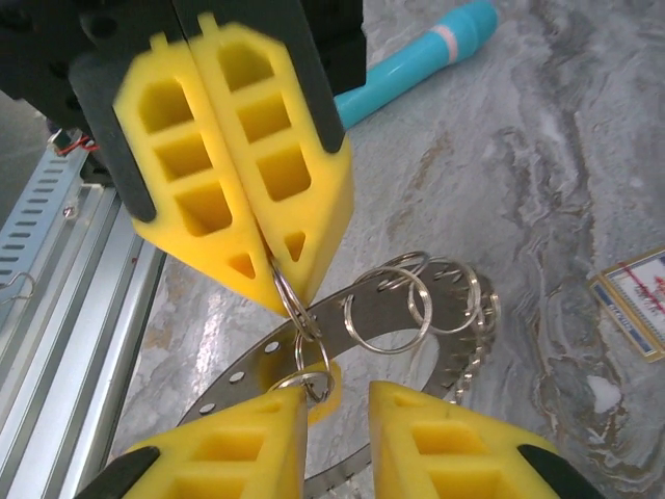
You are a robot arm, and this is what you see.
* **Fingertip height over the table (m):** 0.158
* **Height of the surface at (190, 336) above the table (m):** 0.000
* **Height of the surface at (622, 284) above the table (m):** 0.019
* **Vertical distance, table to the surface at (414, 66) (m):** 0.026
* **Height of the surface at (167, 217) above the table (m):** 0.186
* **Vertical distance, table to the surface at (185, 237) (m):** 0.183
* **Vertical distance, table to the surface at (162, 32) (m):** 0.207
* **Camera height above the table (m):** 0.256
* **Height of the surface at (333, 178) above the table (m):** 0.188
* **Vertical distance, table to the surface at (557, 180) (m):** 0.000
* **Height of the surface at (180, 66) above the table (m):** 0.204
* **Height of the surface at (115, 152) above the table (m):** 0.194
